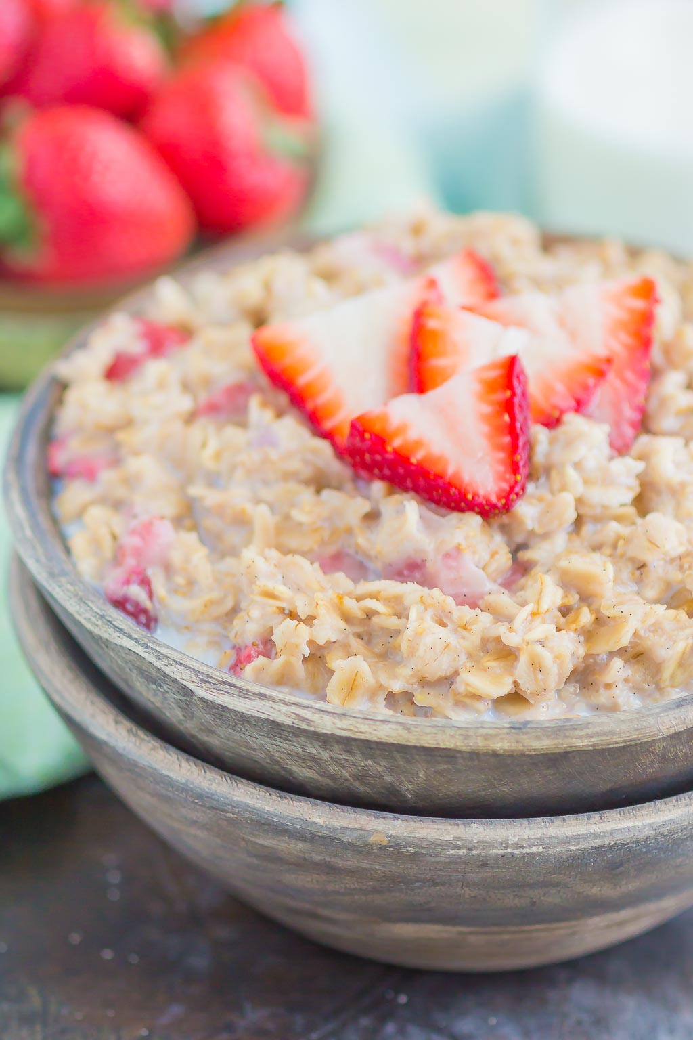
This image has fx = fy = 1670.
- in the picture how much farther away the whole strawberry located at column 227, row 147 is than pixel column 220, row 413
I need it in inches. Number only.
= 4.4
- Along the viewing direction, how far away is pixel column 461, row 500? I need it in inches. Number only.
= 8.9
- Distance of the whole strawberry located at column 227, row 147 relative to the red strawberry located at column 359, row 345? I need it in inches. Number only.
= 5.2
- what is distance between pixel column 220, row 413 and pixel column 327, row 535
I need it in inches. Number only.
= 1.2
